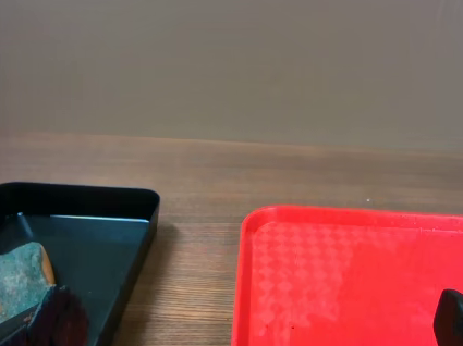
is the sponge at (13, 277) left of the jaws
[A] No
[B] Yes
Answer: B
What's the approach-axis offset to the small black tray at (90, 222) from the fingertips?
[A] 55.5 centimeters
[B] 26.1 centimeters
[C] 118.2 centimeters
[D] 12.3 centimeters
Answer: B
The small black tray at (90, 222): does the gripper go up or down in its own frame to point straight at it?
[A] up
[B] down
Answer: B
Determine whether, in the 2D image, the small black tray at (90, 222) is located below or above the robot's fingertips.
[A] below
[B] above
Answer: B
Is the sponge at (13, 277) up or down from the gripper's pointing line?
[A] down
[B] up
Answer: A
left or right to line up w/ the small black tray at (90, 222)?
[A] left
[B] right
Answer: A
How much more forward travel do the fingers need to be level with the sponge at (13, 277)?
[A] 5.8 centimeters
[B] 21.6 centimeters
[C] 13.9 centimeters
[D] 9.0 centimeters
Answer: C
